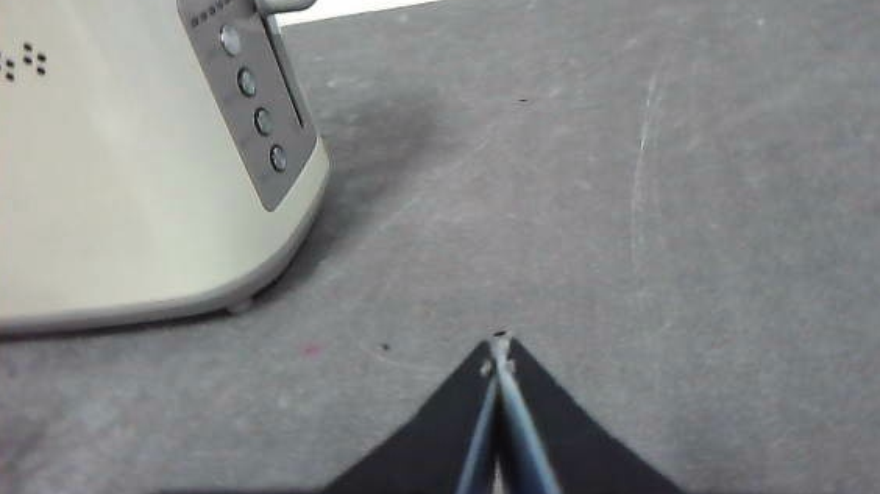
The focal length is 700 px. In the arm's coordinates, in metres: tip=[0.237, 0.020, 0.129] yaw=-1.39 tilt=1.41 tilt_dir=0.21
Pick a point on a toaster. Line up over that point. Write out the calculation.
Toaster: at (134, 117)
Going straight down, the gripper lands: below the picture
Offset right in the picture ≈ -0.152 m
Offset up in the picture ≈ 0.179 m
Picture right, in the arm's axes = (cos(yaw), sin(yaw)) = (cos(-1.39), sin(-1.39)) = (0.180, -0.984)
Picture up, in the arm's axes = (-sin(yaw), cos(yaw)) = (0.984, 0.180)
Move = offset right · picture right + offset up · picture up = -0.152 · (0.180, -0.984) + 0.179 · (0.984, 0.180) = (0.149, 0.182) m
Goal = tip + move = (0.237, 0.020) + (0.149, 0.182) = (0.386, 0.202) m
Distance to move = √(0.149² + 0.182²) = 0.235 m
Lined up already (within 0.02 m)? 0.235 ≥ 0.02, so no
